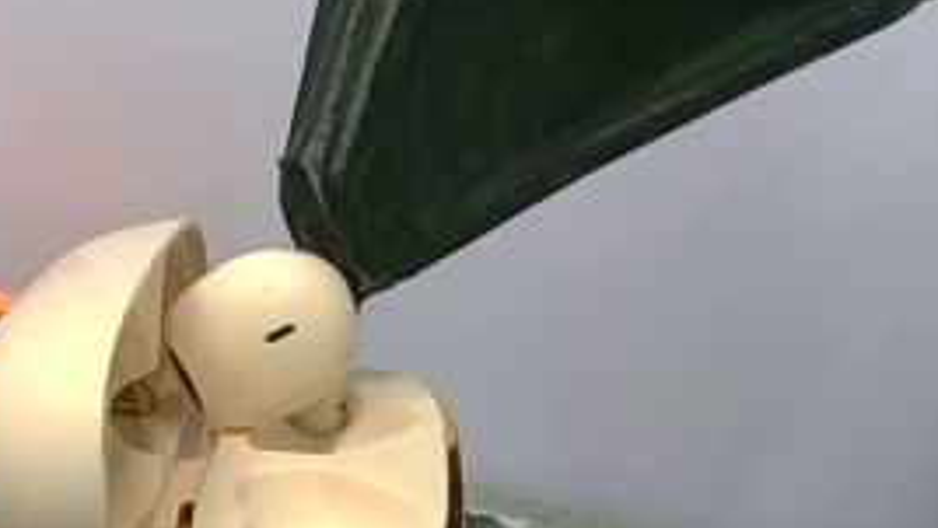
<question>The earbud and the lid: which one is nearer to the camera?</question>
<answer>lid</answer>
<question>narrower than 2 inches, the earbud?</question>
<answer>yes</answer>
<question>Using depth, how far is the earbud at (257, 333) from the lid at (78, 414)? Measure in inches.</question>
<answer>1.0</answer>
